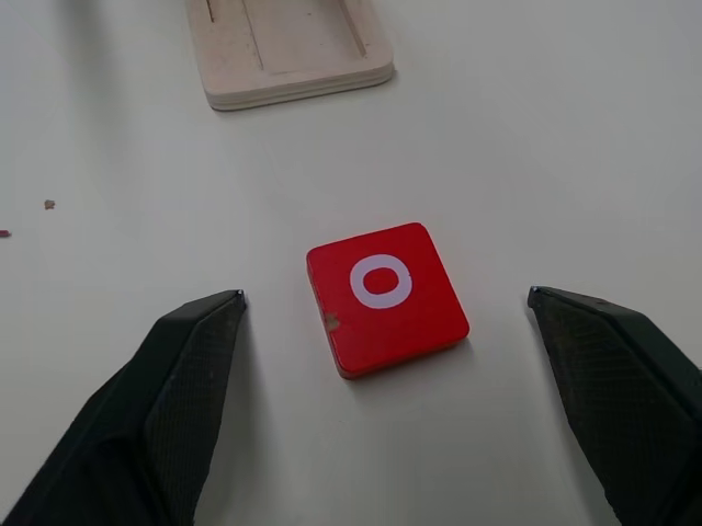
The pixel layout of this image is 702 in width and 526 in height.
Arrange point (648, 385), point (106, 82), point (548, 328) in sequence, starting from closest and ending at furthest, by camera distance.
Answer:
point (648, 385)
point (548, 328)
point (106, 82)

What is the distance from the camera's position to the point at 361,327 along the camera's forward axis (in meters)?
0.098

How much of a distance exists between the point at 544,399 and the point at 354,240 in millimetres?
59

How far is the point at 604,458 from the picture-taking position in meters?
0.073

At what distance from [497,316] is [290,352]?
5.4 cm

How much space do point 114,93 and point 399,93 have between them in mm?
98

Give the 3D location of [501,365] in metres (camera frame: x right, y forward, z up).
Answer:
(0.038, 0.106, -0.025)

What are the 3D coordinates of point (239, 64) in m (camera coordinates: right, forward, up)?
(-0.036, 0.146, 0.068)

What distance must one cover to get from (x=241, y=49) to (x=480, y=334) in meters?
0.122

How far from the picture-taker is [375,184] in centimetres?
13.3

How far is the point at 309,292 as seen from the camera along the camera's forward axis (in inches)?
4.45

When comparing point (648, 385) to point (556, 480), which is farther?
point (556, 480)

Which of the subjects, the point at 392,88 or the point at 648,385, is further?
the point at 392,88

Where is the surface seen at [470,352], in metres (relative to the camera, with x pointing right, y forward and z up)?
(0.031, 0.107, -0.022)

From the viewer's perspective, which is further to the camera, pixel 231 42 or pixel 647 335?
pixel 231 42

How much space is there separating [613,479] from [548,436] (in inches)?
1.10

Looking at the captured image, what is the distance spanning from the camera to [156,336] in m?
0.071

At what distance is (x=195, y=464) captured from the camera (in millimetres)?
70

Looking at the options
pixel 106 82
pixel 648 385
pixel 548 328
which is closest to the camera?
pixel 648 385

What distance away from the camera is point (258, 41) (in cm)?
15.3

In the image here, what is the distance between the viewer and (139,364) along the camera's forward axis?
6.5cm

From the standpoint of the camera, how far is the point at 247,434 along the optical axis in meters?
0.096

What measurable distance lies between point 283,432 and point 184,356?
39mm
